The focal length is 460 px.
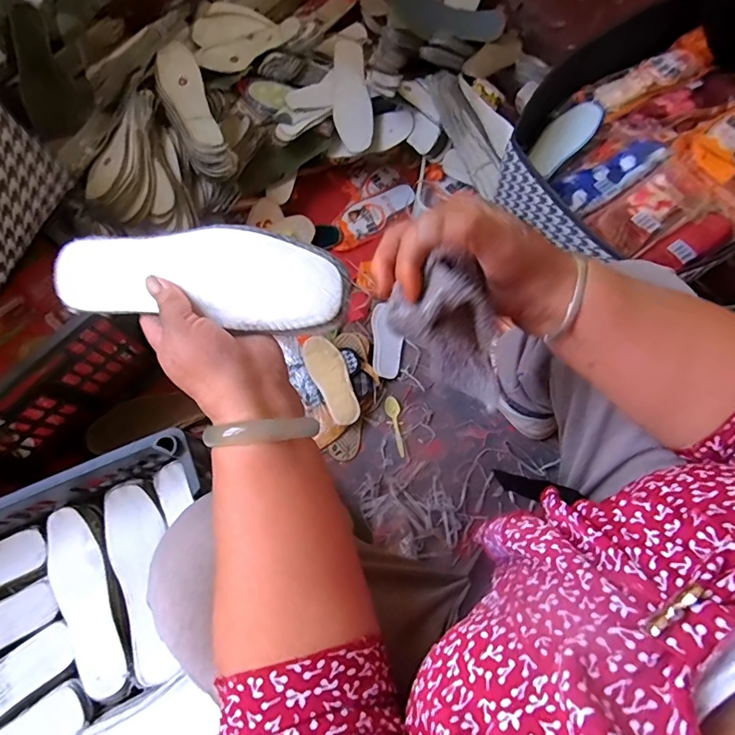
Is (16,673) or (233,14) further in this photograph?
(233,14)

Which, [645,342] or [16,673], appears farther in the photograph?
[16,673]

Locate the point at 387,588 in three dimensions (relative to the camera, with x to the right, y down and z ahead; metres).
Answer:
(0.017, 0.181, 0.378)

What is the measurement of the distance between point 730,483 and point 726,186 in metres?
0.59

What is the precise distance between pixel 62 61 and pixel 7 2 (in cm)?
10.2

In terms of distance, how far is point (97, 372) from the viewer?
720 mm

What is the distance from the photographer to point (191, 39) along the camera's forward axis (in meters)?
0.89

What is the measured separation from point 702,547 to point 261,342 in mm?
279

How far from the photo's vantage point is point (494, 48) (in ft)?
3.14

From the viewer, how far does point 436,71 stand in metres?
0.90

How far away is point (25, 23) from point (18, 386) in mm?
670

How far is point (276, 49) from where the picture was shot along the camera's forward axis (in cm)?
85.4

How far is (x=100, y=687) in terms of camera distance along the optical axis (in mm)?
545

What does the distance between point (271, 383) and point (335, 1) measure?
111.2cm

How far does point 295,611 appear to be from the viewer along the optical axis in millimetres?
256

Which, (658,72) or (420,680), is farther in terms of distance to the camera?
(658,72)

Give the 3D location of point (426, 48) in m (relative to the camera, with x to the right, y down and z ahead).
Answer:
(0.109, -0.587, 0.854)

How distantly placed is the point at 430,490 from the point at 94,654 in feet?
1.68

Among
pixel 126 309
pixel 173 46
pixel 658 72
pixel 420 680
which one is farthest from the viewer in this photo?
pixel 173 46

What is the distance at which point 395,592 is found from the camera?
0.38 m

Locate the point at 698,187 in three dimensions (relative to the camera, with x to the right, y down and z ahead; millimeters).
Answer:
(464, -253, 651)

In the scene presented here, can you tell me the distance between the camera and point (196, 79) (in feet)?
2.69

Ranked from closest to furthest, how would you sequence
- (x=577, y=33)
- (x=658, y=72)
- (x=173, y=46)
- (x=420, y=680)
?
(x=420, y=680) → (x=658, y=72) → (x=173, y=46) → (x=577, y=33)
